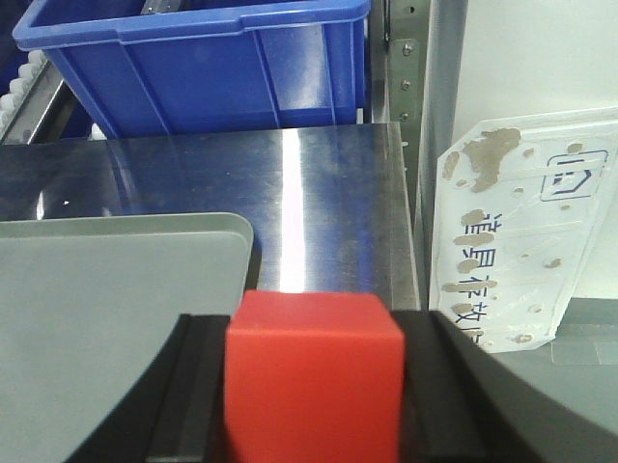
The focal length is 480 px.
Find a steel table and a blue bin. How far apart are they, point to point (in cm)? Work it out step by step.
Steel table: pixel (291, 174), depth ≈ 47.1 cm
Blue bin: pixel (213, 58), depth ≈ 47.5 cm
Offset in the image plane ≈ 13.6 cm
Depth offset = 47.5 - 47.1 = 0.4 cm
Straight-line distance = √(offset in the image plane² + depth offset²) = √(13.6² + 0.4²) = 13.6 cm
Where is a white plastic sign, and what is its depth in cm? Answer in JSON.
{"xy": [521, 232], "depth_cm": 87.5}
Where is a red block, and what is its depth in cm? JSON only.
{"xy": [311, 381], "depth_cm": 8.7}
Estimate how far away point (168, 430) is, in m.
0.076
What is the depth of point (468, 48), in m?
0.665
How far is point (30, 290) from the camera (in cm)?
40.0
